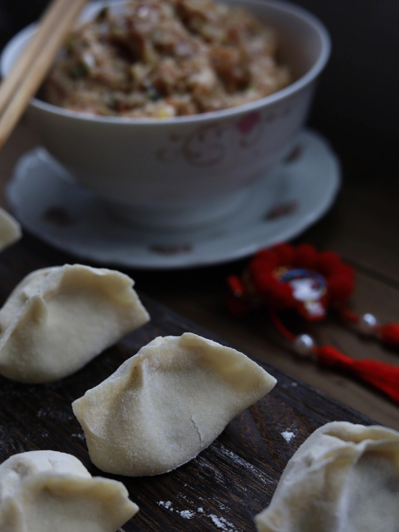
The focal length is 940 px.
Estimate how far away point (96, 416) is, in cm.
27.7
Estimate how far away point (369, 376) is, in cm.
33.8
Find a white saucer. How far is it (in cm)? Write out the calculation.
Pixel: (183, 247)
Endpoints: (20, 220), (331, 202)
Size in pixels = √((331 − 20)² + (220 − 202)²) = 312 px
Actual size ≈ 14.1 cm
Distance = focal length × actual size / size in pixels = 940 × 14.1 / 312 = 42.5 cm
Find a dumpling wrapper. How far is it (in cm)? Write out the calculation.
Pixel: (168, 404)
Endpoints: (88, 442), (255, 363)
Size in pixels = √((255 − 88)² + (442 − 363)²) = 185 px
Actual size ≈ 5.6 cm
Distance = focal length × actual size / size in pixels = 940 × 5.6 / 185 = 28.5 cm
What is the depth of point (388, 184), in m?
0.453
